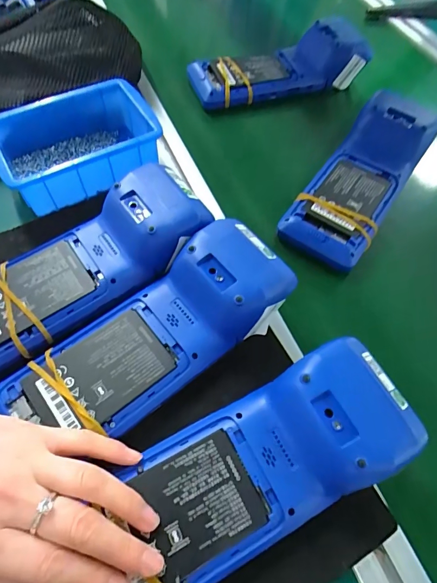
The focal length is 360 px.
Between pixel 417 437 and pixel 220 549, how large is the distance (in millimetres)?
131

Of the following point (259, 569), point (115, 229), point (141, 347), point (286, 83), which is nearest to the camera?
point (259, 569)

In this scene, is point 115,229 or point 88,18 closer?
point 115,229

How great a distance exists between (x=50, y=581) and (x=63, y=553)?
0.01 metres

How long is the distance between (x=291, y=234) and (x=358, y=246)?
61 millimetres

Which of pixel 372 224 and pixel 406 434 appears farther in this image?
pixel 372 224

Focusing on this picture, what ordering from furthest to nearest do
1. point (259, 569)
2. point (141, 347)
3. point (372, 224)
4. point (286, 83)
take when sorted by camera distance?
1. point (286, 83)
2. point (372, 224)
3. point (141, 347)
4. point (259, 569)

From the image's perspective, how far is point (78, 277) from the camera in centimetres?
28.6

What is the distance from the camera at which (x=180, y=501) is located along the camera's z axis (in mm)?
216

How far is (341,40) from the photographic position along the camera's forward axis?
46.2 cm

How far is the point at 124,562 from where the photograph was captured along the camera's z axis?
0.623 feet

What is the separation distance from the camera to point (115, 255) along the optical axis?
293mm

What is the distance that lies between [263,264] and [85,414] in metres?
0.16

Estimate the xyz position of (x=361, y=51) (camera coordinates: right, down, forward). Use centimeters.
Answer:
(18.2, -30.4, 46.2)

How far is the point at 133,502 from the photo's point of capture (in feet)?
0.66

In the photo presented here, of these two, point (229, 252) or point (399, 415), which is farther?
point (229, 252)

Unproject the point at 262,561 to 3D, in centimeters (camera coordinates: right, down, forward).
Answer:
(2.6, 15.8, 21.3)

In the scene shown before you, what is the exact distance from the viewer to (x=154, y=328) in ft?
0.88

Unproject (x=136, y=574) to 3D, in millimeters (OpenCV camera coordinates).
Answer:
(-44, 150, 193)

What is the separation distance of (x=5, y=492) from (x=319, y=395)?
0.17 m

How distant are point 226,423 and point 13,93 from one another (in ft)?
1.18

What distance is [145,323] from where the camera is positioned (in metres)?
0.27

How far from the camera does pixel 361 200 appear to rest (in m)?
0.36
